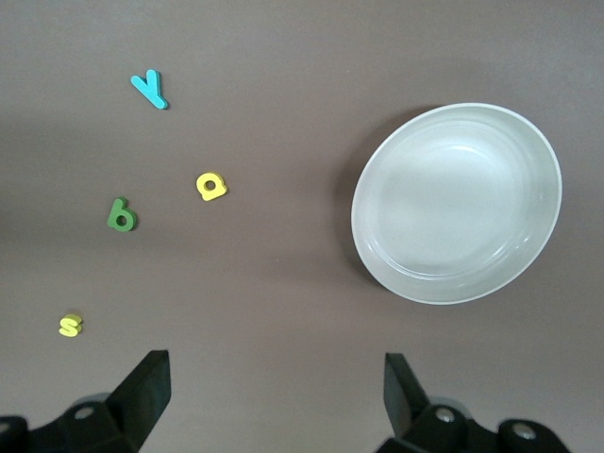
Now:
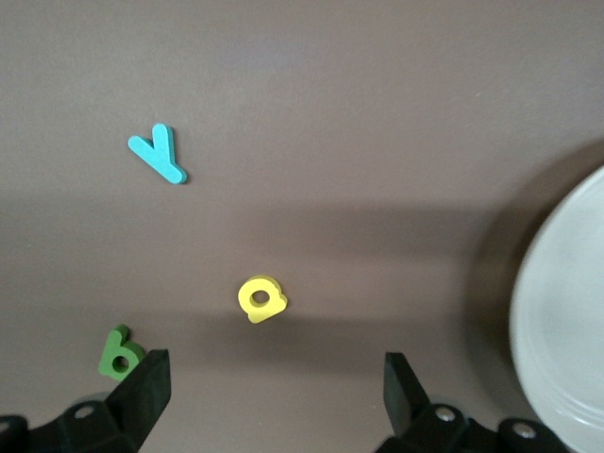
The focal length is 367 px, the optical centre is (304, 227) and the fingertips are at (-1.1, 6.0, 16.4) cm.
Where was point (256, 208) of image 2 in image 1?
[210, 128]
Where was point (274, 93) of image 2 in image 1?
[224, 57]
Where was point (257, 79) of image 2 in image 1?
[214, 47]
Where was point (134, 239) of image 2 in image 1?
[132, 142]
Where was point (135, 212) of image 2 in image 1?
[133, 125]
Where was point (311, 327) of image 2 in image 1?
[241, 206]
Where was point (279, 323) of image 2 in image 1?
[221, 202]
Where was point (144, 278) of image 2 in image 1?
[137, 168]
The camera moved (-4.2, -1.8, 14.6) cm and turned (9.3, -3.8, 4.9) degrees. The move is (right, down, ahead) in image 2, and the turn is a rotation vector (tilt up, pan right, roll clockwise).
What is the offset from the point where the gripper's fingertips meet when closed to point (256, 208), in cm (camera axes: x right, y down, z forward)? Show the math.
In image 1: (210, 128)
Lens distortion: small
Without the rotation = (210, 128) rotated by (-9.3, 3.8, -4.9) degrees = (233, 198)
Disparity in x = 233 − 256 = -23 px
Pixels from centre = 233 − 304 = -71 px
Depth = (focal length × move right − pixels from centre × move ahead) / disparity = (367 × (-4.2) − (-71) × 14.6) / (-23) = (-1541.4 − (-1036.6)) / (-23) = -504.8 / (-23) = 21.9 cm
Right of the camera = (x − centre x) × depth / focal length = (256 − 304) × 21.9 / 367 = -2.9 cm
Down from the camera = (y − centre y) × depth / focal length = (208 − 227) × 21.9 / 367 = -1.1 cm
Offset = (right, down, depth) − fingertips = (-2.9, -1.1, 21.9) − (-1.1, 6.0, 16.4) = (-1.8, -7.1, 5.5) cm
Is that point where the fingertips would close? no
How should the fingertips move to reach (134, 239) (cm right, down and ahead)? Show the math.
In image 1: (132, 142)
Lens distortion: small
Without the rotation = (132, 142) rotated by (-9.3, 3.8, -4.9) degrees = (160, 218)
Disparity in x = 160 − 134 = 26 px
Pixels from centre = 160 − 304 = -144 px
Depth = (focal length × move right − pixels from centre × move ahead) / disparity = (367 × (-4.2) − (-144) × 14.6) / 26 = (-1541.4 − (-2102.4)) / 26 = 561 / 26 = 21.6 cm
Right of the camera = (x − centre x) × depth / focal length = (134 − 304) × 21.6 / 367 = -10.0 cm
Down from the camera = (y − centre y) × depth / focal length = (239 − 227) × 21.6 / 367 = 0.7 cm
Offset = (right, down, depth) − fingertips = (-10.0, 0.7, 21.6) − (-1.1, 6.0, 16.4) = (-8.9, -5.3, 5.2) cm
Is that point where the fingertips would close? no
